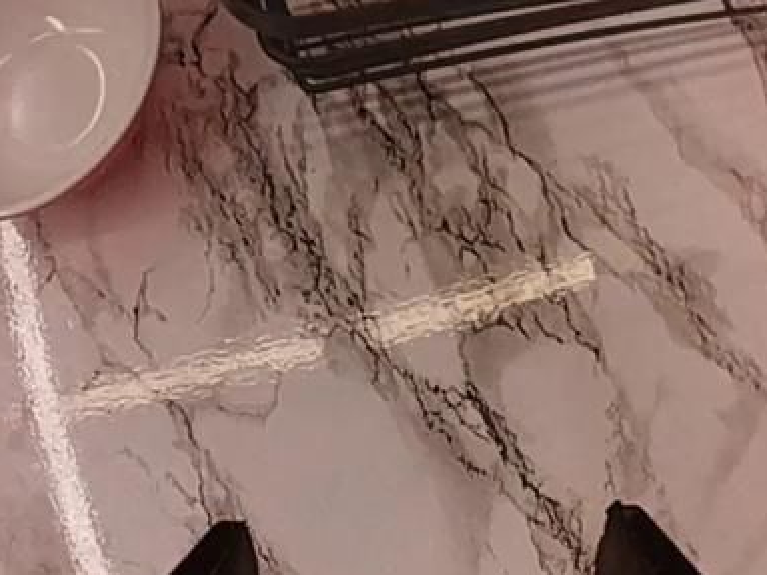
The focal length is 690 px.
(1) Left or right: in which direction does the bowl at (17, 47) need to move to be horizontally centred, with the camera kept still?
Solution: right
(2) To widen the gap from the bowl at (17, 47), which vertical direction should the gripper move in the picture?
Solution: down
